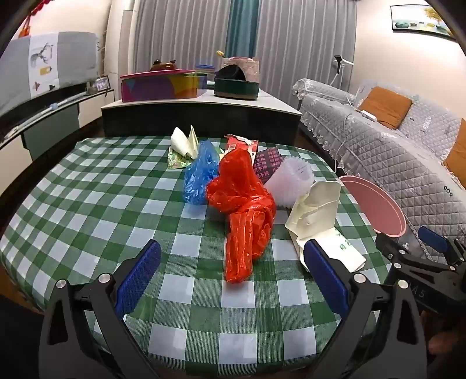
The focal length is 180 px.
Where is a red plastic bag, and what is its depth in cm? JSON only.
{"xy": [244, 210], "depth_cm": 18.8}
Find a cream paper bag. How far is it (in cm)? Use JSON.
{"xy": [318, 216], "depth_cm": 20.6}
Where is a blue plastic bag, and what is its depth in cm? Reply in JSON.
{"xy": [201, 171], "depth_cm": 23.8}
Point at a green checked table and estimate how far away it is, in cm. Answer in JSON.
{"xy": [87, 204], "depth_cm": 21.9}
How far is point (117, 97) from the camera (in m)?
1.440
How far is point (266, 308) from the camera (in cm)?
14.2
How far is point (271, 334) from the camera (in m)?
0.120
